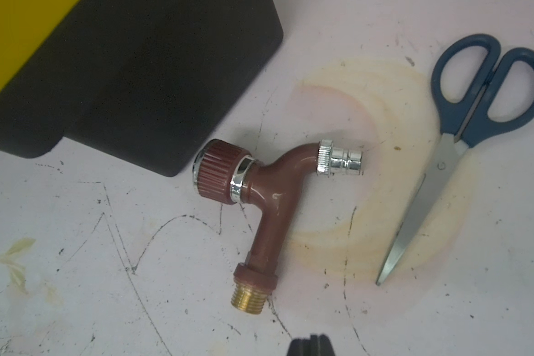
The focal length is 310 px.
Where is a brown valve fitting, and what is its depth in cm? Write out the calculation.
Pixel: (230, 178)
Opposite edges: (196, 157), (290, 224)
Size in the image = sqrt((290 - 196)^2 + (224 - 157)^2) = 115 px
True size ≈ 7.2 cm
Depth = focal length * true size / size in the image = 310 * 7.2 / 115 = 19.4 cm
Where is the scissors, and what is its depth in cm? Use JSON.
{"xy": [467, 123], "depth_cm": 19.8}
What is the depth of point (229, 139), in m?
0.24
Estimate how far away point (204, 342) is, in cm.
20.4
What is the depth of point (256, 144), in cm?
23.4
